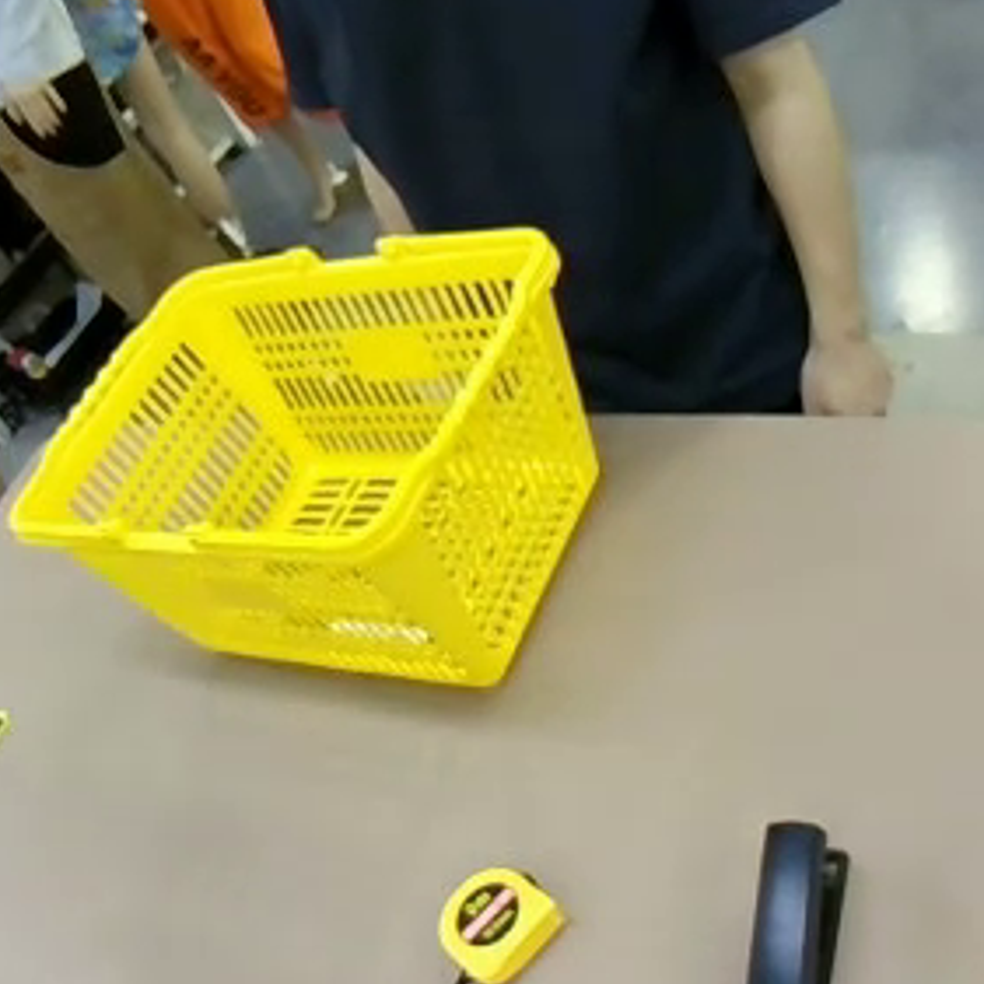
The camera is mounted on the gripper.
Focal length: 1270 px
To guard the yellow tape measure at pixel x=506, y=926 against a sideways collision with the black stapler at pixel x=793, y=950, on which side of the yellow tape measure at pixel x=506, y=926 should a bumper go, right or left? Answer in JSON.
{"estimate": "right"}
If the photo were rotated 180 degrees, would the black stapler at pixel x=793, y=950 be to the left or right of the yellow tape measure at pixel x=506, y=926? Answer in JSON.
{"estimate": "left"}
